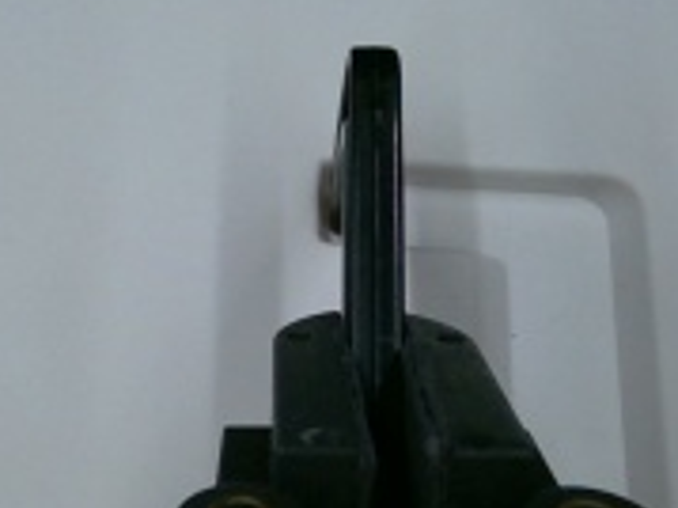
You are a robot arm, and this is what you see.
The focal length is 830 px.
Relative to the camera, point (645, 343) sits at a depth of 15.6 centimeters.
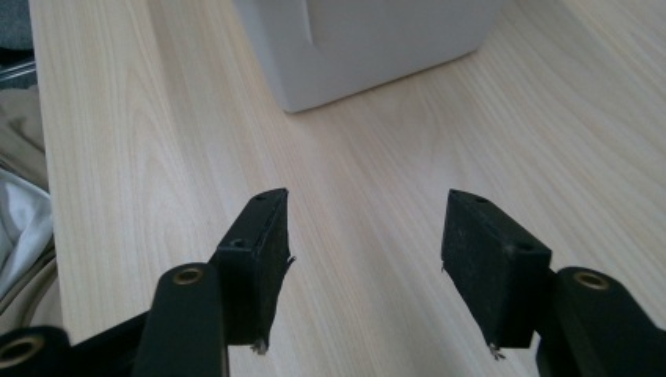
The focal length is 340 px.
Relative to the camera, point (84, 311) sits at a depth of 19.8 centimeters.
